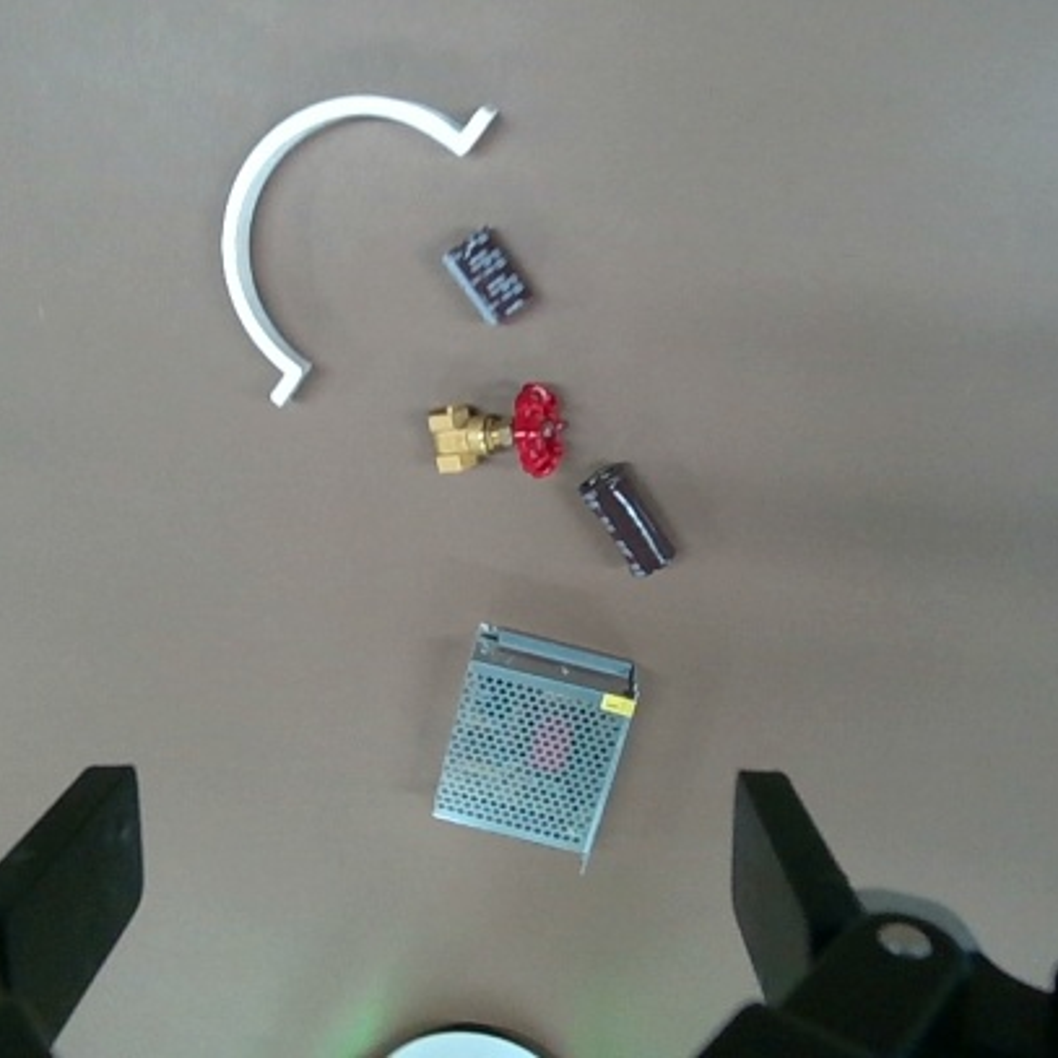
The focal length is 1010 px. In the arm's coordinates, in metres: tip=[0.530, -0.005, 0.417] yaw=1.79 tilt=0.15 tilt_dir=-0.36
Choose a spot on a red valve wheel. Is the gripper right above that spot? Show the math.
Red valve wheel: at (539, 448)
Going straight down, the gripper lands at: (540, 405)
Offset right in the picture ≈ 0.000 m
Offset up in the picture ≈ -0.023 m
Picture right, in the arm's axes = (cos(yaw), sin(yaw)) = (cos(1.79), sin(1.79)) = (-0.217, 0.976)
Picture up, in the arm's axes = (-sin(yaw), cos(yaw)) = (-0.976, -0.217)
Move = offset right × picture right + offset up × picture up = 0.000 × (-0.217, 0.976) + (-0.023) × (-0.976, -0.217) = (0.022, 0.005) m
New position = tip + move = (0.530, -0.005) + (0.022, 0.005) = (0.552, 0.000) m
Length of the move = √(0.022² + 0.005²) = 0.023 m
Lined up (within 0.02 m)? 0.023 ≥ 0.02, so no
